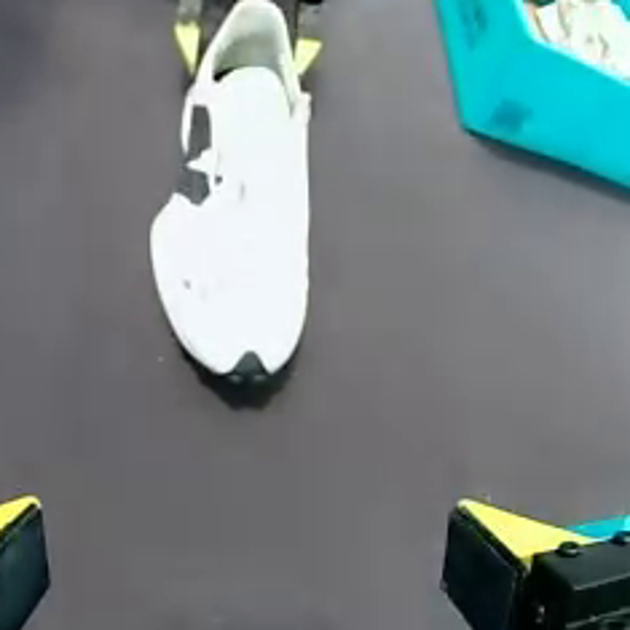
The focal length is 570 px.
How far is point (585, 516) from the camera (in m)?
0.405
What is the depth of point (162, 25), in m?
0.533
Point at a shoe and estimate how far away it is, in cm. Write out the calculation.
Pixel: (231, 223)
Endpoints: (179, 188), (308, 192)
Apparent size = √((308 − 179)² + (192 − 188)²) = 129 px
Physical size ≈ 8.8 cm
Depth = focal length × physical size / apparent size = 570 × 8.8 / 129 = 38.9 cm
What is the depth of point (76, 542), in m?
0.332
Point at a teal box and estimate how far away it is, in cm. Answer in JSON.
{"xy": [529, 95], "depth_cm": 49.3}
